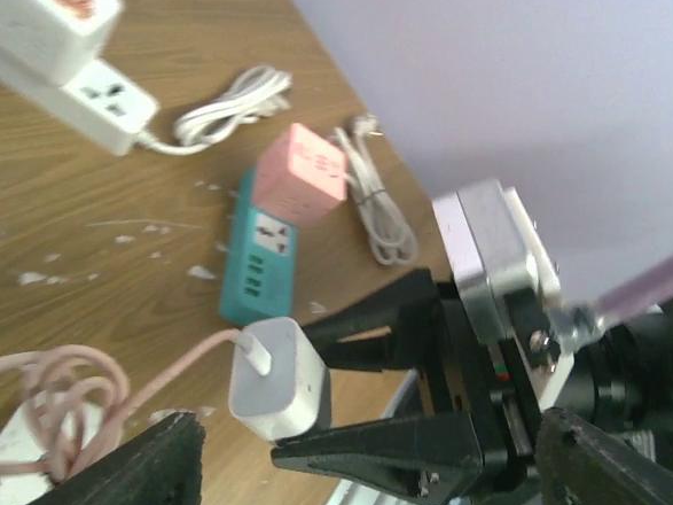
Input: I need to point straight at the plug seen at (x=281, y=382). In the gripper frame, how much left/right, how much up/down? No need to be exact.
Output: Left by 0.03 metres, down by 0.04 metres
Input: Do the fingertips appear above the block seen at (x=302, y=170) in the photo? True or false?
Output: False
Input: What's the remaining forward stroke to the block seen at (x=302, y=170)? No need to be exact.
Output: 0.30 metres
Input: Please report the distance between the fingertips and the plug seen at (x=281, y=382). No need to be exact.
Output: 0.08 metres
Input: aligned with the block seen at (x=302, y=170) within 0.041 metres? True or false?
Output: False
